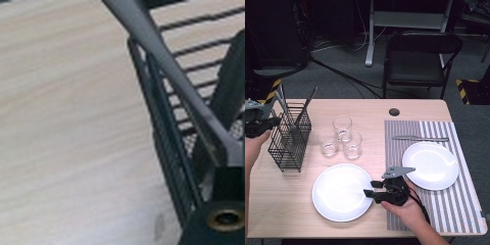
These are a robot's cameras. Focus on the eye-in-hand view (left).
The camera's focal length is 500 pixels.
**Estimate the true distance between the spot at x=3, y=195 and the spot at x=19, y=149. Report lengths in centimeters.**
3.1

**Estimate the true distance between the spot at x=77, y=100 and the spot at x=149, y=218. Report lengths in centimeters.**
10.0

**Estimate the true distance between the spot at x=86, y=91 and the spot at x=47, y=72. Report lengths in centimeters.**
3.4

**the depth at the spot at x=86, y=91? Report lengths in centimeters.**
35.3

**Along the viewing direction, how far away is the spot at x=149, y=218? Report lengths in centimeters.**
29.1

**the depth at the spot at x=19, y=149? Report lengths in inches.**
13.2

